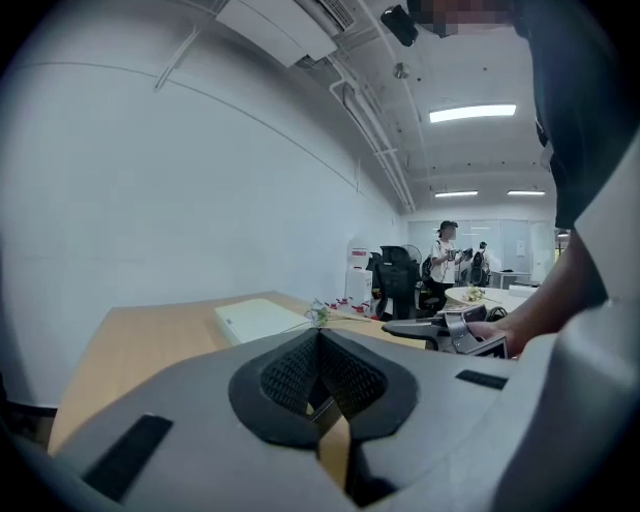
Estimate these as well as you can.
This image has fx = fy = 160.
point (196, 220) vs point (256, 131), which is further away point (256, 131)
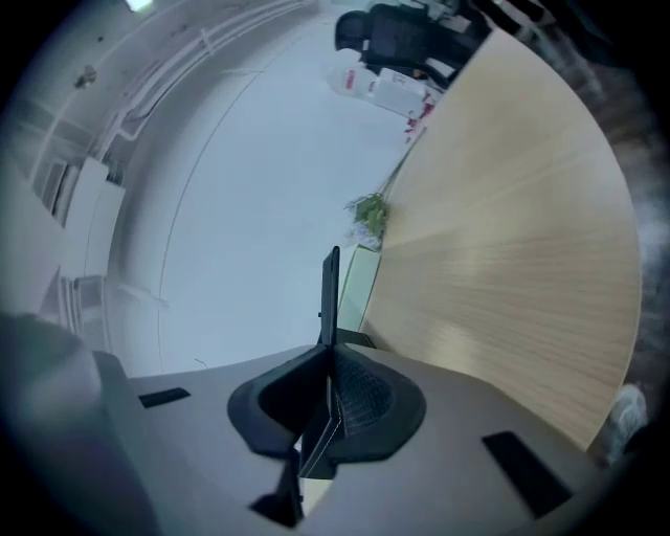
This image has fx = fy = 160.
point (211, 165) vs point (373, 294), which is further away point (211, 165)
